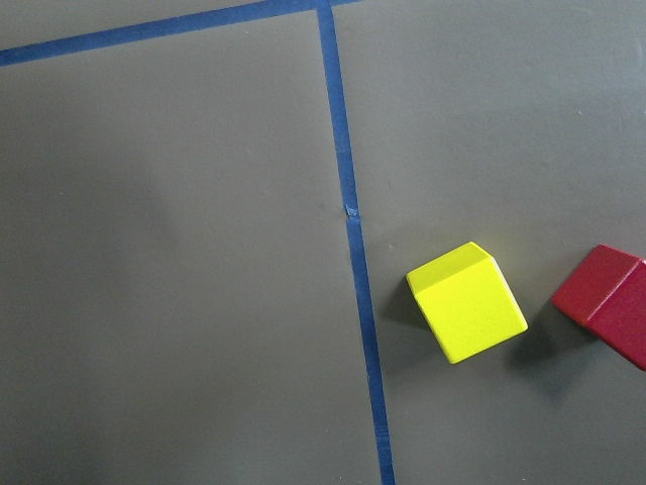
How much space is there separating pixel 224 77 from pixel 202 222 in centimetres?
9.6

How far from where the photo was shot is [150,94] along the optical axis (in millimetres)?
305

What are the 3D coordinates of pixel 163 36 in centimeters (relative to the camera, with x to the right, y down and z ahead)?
(-10.2, -13.2, 29.8)

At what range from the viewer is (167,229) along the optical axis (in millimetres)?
320

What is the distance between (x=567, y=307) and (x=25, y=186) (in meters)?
0.364

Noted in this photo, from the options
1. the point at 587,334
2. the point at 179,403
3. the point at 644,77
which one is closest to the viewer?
the point at 644,77

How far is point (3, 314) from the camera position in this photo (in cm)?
33.9

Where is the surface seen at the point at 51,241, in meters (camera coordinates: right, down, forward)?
(-0.189, -0.002, 0.327)

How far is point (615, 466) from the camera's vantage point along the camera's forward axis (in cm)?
33.1

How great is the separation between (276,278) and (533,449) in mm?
219

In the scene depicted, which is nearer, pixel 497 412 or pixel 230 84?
pixel 230 84

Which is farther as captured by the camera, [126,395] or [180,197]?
[126,395]

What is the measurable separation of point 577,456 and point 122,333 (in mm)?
335

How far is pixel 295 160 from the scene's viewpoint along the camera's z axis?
30.7 cm

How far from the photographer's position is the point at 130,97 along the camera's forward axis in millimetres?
306

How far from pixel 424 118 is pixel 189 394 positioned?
252 millimetres

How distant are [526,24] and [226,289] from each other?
0.835ft

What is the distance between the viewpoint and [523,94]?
291 millimetres

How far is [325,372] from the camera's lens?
332 millimetres

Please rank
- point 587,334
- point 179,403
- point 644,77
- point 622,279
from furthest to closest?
point 179,403 → point 587,334 → point 644,77 → point 622,279

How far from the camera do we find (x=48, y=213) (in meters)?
0.323

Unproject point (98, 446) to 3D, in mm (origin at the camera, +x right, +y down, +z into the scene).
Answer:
(-170, 151, 353)

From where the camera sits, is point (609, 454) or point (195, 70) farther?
point (609, 454)
